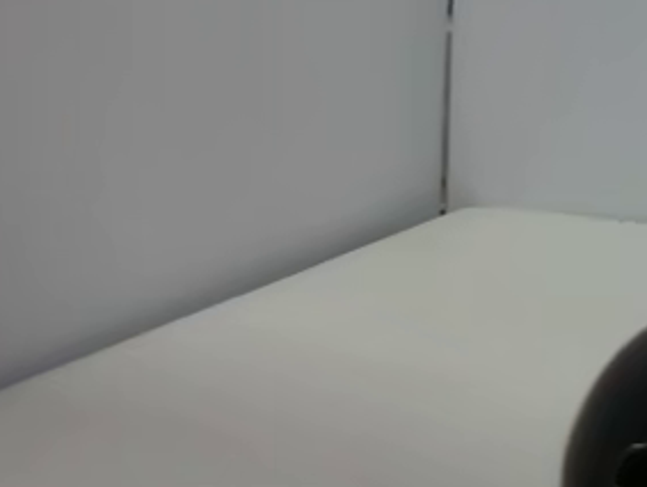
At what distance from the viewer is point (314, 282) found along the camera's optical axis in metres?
0.67

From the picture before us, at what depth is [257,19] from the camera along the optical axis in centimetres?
63.8

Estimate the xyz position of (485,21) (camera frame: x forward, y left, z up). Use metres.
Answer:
(0.795, -0.092, 0.126)

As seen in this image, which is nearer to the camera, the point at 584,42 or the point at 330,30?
the point at 330,30

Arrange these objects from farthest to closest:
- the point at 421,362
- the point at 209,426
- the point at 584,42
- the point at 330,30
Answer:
the point at 584,42 → the point at 330,30 → the point at 421,362 → the point at 209,426

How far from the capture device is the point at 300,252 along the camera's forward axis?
0.70 metres

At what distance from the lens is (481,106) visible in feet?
2.65

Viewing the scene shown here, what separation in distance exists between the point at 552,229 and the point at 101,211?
296 mm

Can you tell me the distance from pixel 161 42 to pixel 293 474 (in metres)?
0.22

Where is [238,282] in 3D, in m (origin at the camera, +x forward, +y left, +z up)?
(0.657, 0.040, -0.018)

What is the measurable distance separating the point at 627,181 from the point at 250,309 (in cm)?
26.0

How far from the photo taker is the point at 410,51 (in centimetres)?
76.5

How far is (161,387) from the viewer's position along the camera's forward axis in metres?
0.53

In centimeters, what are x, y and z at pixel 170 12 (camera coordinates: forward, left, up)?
(58.4, 6.4, 9.7)

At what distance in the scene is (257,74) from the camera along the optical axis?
2.114ft

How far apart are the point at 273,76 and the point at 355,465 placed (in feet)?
0.83

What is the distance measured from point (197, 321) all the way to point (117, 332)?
3.8 centimetres

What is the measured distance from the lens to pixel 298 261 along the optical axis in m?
0.70

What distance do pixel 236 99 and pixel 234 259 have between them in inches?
2.96

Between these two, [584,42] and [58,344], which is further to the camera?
[584,42]

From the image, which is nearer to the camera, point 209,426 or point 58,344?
point 209,426

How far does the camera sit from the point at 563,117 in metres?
0.79

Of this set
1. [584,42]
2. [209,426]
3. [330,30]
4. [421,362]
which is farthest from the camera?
[584,42]
